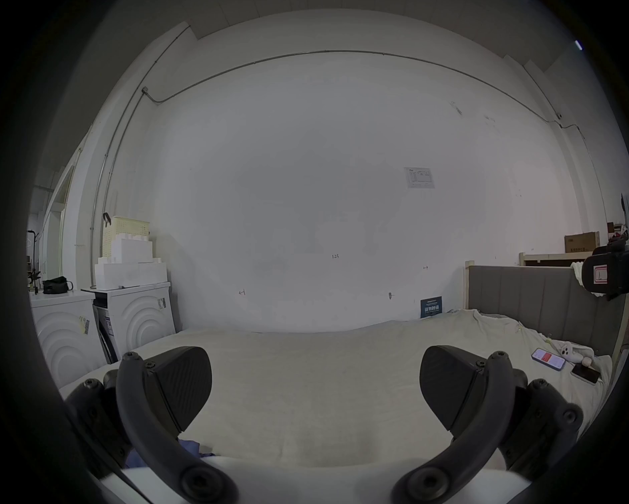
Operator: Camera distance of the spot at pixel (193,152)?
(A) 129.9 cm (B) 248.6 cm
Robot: A
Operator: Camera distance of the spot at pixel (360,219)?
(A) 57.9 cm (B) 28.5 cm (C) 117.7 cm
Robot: C
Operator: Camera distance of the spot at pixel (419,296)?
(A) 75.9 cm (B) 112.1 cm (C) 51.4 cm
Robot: B
